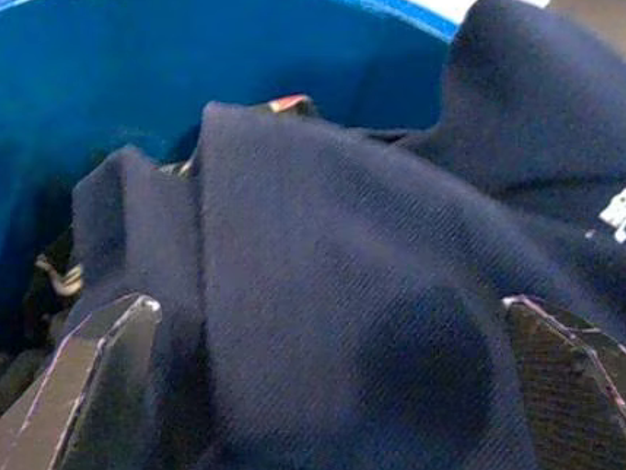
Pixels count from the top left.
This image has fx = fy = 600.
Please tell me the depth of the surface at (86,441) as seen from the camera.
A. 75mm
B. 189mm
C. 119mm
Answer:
A
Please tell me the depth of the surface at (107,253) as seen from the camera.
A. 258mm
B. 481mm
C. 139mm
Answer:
C
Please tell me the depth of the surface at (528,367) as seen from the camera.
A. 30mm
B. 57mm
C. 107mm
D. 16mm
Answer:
C
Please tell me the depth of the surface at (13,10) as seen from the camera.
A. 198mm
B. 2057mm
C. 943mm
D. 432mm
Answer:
A
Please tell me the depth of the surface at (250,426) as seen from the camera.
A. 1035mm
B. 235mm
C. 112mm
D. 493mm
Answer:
C
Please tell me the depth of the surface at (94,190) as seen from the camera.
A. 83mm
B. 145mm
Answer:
B
